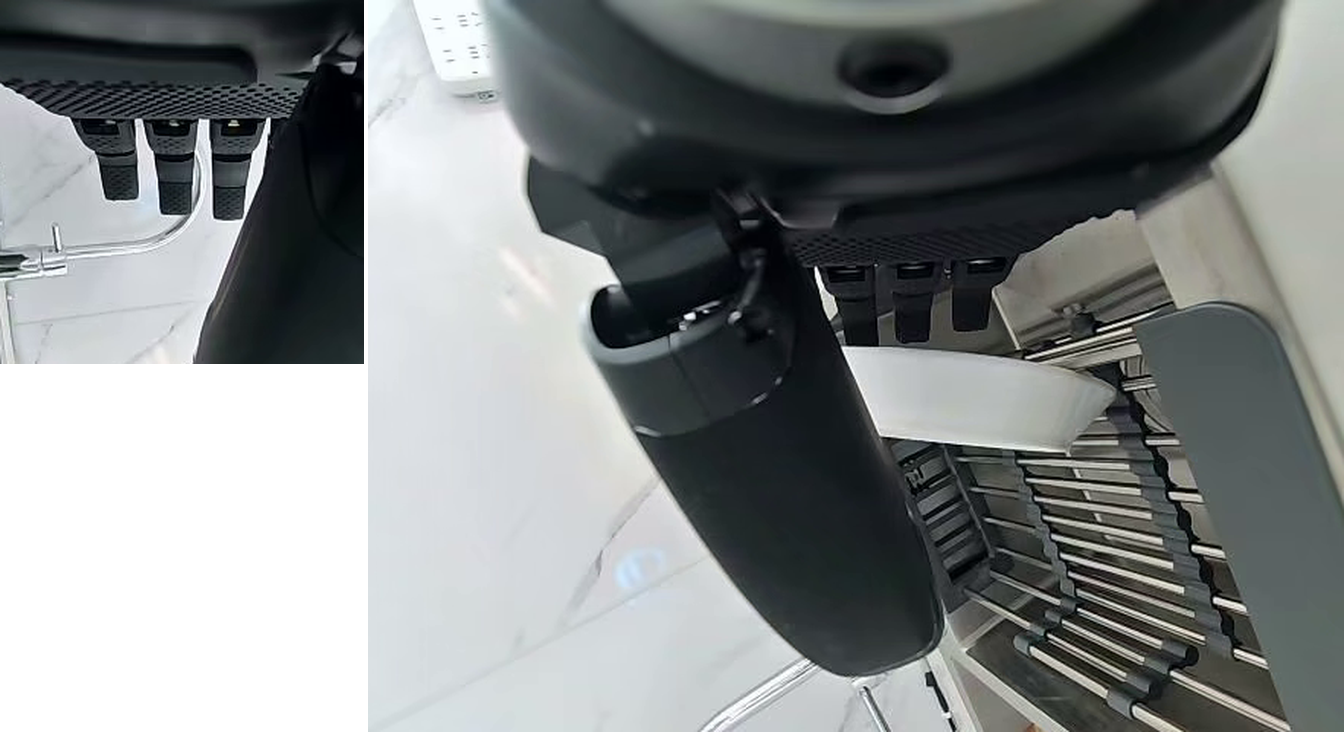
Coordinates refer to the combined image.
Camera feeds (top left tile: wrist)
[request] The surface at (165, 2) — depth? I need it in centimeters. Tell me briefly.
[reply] The surface at (165, 2) appears at a camera distance of 6.0 cm.
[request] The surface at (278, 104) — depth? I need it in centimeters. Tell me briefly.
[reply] The surface at (278, 104) appears at a camera distance of 9.2 cm.
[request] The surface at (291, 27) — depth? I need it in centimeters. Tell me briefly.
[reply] The surface at (291, 27) appears at a camera distance of 6.3 cm.
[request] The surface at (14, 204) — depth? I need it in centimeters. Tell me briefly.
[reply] The surface at (14, 204) appears at a camera distance of 70.3 cm.
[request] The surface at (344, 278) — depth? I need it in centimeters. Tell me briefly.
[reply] The surface at (344, 278) appears at a camera distance of 6.3 cm.
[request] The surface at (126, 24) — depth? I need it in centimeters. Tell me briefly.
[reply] The surface at (126, 24) appears at a camera distance of 6.4 cm.
